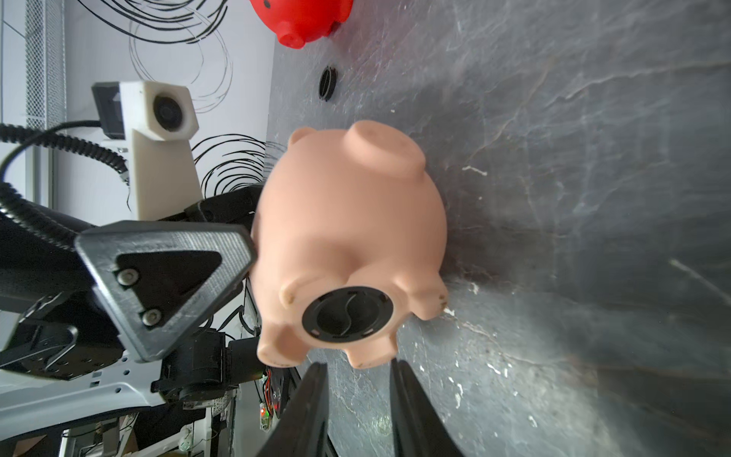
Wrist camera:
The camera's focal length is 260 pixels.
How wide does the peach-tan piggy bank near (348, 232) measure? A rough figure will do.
3 inches
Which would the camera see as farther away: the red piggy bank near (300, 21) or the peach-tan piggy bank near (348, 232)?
the red piggy bank
